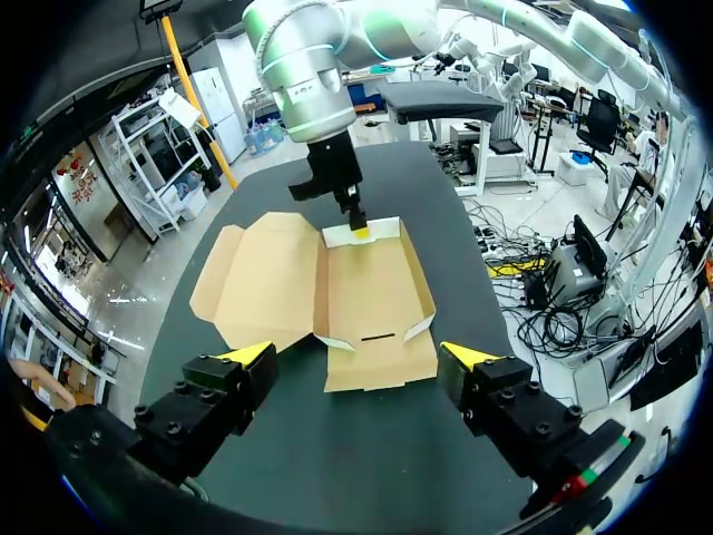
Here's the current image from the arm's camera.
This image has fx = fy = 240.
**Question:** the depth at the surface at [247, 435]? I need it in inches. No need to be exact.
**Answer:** Approx. 9 in

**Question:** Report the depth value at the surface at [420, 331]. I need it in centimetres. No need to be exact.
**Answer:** Approx. 29 cm

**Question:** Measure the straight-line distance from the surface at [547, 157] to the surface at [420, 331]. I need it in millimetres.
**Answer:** Approx. 2931 mm

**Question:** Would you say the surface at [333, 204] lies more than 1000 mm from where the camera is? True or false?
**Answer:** False

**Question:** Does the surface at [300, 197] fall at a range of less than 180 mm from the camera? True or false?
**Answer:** False

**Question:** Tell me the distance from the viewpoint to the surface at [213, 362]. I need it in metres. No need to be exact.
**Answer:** Approx. 0.08 m

